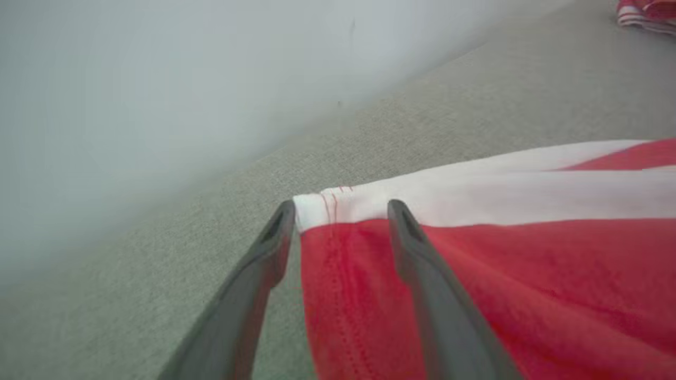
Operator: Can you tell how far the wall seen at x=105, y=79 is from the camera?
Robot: Roughly 19.6 cm.
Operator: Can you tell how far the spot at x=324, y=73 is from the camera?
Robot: Roughly 30.4 cm.
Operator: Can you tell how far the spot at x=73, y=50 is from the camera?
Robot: Roughly 17.4 cm.
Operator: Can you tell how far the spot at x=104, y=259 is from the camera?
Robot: Roughly 15.4 cm.
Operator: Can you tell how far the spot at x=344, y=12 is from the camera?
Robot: Roughly 27.0 cm.
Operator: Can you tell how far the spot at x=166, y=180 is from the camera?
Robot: Roughly 27.7 cm.
